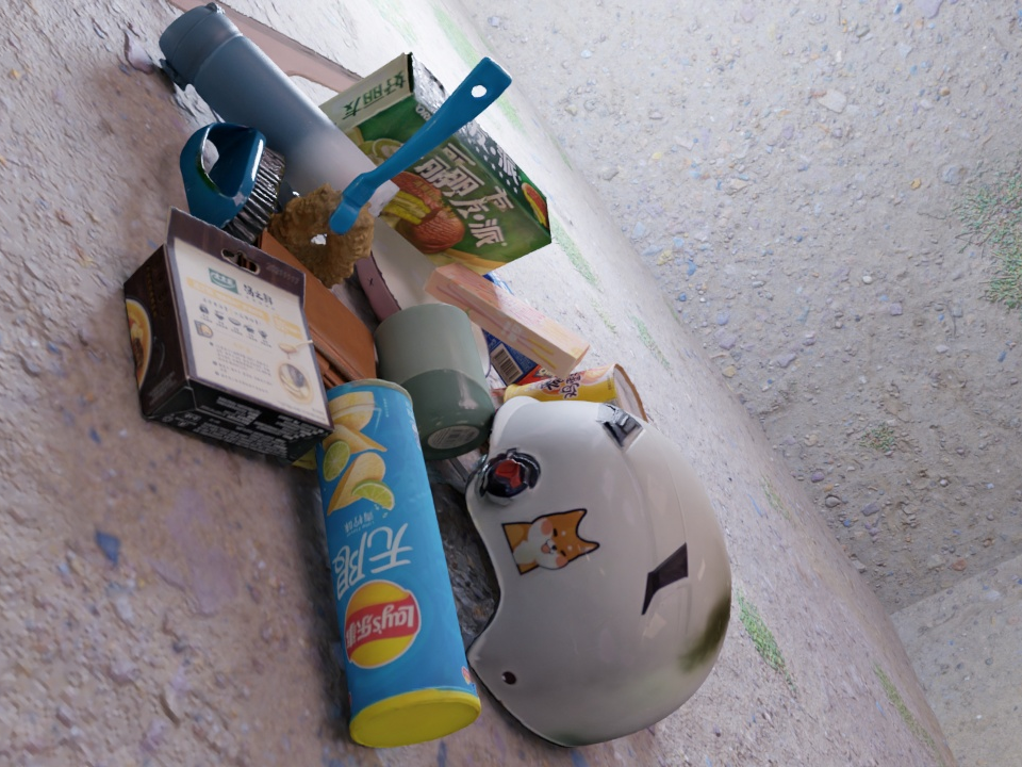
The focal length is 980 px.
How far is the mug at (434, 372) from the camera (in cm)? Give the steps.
Edges: (402, 309), (480, 446)
Real span across the view: about 12.9 cm
Span in pixels = sqrt((480 - 402)^2 + (446 - 309)^2) = 158 px
Distance = focal length * real span / span in pixels = 980 * 12.9 / 158 = 80.0 cm
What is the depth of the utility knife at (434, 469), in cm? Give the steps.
Edges: (293, 461), (452, 472)
Real span across the view: about 11.4 cm
Span in pixels = sqrt((452 - 293)^2 + (472 - 461)^2) = 159 px
Distance = focal length * real span / span in pixels = 980 * 11.4 / 159 = 70.3 cm
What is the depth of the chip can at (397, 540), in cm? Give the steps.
Edges: (339, 387), (421, 742)
Real span across the view: about 21.7 cm
Span in pixels = sqrt((421 - 339)^2 + (742 - 387)^2) = 364 px
Distance = focal length * real span / span in pixels = 980 * 21.7 / 364 = 58.4 cm
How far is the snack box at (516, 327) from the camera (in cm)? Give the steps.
Edges: (435, 269), (579, 364)
Real span across the view: about 16.3 cm
Span in pixels = sqrt((579 - 435)^2 + (364 - 269)^2) = 173 px
Distance = focal length * real span / span in pixels = 980 * 16.3 / 173 = 92.3 cm
